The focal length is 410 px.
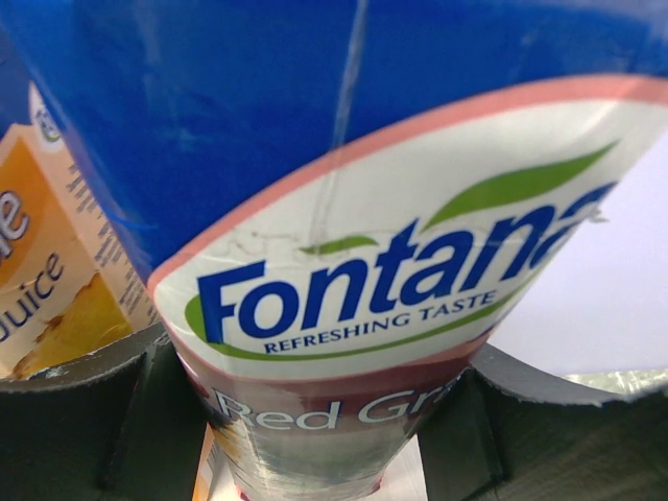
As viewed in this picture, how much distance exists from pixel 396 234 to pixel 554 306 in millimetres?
567

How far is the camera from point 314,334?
6.2 cm

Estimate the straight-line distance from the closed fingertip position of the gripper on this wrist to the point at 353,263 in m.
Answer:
0.097

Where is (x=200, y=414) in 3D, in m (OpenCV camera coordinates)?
(-0.038, 0.047, 0.118)

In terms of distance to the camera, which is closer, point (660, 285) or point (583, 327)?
point (660, 285)

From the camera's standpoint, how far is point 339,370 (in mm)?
68

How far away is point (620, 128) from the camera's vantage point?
4.5 centimetres

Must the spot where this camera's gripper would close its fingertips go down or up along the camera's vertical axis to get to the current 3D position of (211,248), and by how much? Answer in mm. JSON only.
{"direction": "up", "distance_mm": 18}

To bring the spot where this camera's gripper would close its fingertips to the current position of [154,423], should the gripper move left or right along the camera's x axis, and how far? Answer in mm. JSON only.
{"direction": "left", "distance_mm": 33}

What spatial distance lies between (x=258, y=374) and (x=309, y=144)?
42 mm

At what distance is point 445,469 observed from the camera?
0.094 metres

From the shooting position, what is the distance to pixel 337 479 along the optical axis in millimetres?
112

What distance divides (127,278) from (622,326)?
2.139ft

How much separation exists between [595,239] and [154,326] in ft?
1.652

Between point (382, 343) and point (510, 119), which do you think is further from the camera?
point (382, 343)

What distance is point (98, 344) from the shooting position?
0.118 meters

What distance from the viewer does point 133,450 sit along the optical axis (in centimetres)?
8.0

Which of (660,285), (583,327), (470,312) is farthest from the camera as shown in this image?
(583,327)

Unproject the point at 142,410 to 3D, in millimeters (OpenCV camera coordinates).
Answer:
(-39, 32, 83)

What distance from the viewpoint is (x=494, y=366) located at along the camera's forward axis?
8.2 centimetres

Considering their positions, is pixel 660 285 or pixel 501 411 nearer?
pixel 501 411

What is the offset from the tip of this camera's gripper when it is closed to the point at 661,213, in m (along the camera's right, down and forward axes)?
(0.369, -0.062, 0.297)

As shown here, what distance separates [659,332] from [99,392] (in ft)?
2.384

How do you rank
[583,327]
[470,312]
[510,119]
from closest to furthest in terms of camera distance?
[510,119]
[470,312]
[583,327]

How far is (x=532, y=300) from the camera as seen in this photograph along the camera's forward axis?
1.728 ft

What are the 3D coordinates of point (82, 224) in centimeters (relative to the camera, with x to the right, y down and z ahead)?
(-6.6, -0.7, 10.7)
